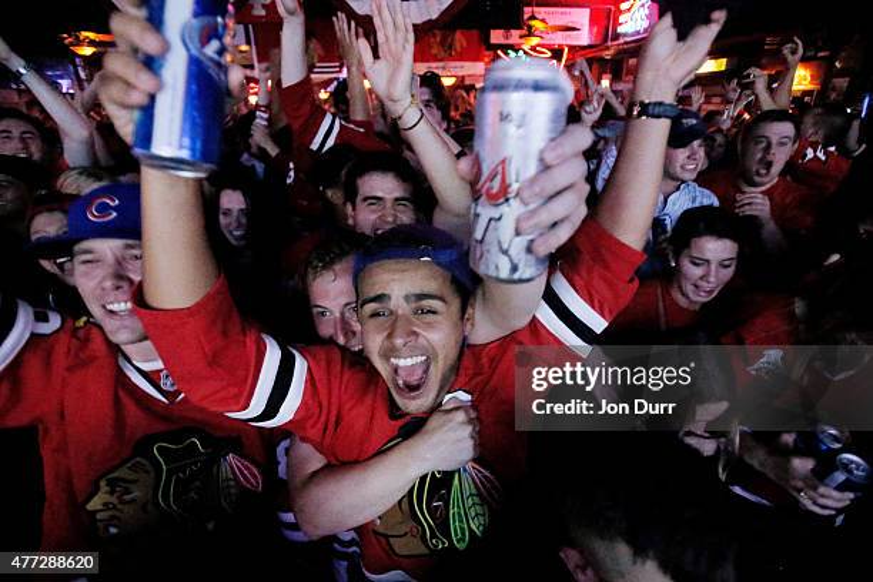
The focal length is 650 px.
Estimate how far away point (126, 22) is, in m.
0.414
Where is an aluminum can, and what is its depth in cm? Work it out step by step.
Pixel: (512, 161)
Edges: (495, 276), (527, 62)
Span in pixels = √((527 − 495)² + (276 − 62)²) = 216 px
True span ≈ 15.3 cm
Distance = focal length × true span ÷ span in pixels = 650 × 15.3 ÷ 216 = 46.0 cm
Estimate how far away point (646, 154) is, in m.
0.569
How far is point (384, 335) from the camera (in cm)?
64.9
